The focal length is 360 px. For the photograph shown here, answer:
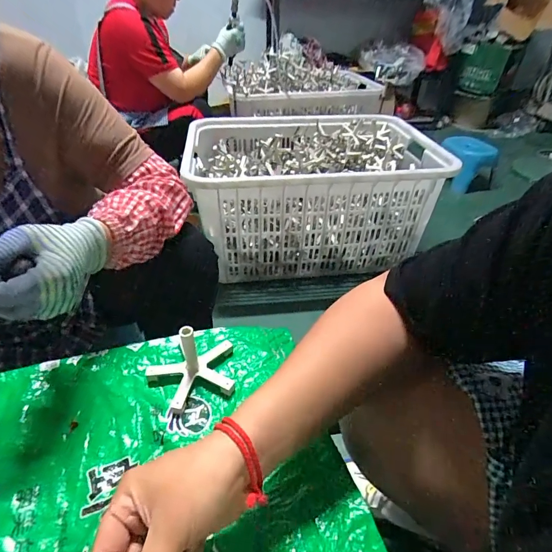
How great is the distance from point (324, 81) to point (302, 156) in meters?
0.787

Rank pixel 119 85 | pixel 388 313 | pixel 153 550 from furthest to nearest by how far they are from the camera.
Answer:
pixel 119 85 → pixel 388 313 → pixel 153 550

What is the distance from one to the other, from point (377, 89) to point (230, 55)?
0.672 metres

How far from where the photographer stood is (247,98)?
1.571 meters

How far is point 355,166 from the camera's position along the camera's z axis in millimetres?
1181

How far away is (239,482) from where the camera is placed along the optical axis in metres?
0.263

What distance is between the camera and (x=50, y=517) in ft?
1.073

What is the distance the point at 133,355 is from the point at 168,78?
45.96 inches

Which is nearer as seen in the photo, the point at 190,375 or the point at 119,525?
the point at 119,525

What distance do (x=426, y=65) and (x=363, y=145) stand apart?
84.4 centimetres

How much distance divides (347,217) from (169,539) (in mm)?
930

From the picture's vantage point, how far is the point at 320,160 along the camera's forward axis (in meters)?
1.174

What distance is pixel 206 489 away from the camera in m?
0.246

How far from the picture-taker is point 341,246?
1.117 m

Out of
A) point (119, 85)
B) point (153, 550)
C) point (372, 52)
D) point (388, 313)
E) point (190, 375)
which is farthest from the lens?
point (372, 52)

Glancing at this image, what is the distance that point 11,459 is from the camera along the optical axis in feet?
1.192

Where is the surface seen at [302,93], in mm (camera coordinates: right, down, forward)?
(117, -804, 1565)

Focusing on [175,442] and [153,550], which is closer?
[153,550]

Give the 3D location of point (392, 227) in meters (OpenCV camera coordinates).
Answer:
(0.354, -0.147, 1.079)

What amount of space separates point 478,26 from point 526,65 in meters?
0.367

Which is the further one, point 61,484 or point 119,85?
point 119,85

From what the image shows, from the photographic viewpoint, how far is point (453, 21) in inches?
58.40

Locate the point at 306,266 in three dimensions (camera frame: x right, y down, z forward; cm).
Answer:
(10.0, -2.9, 115.6)
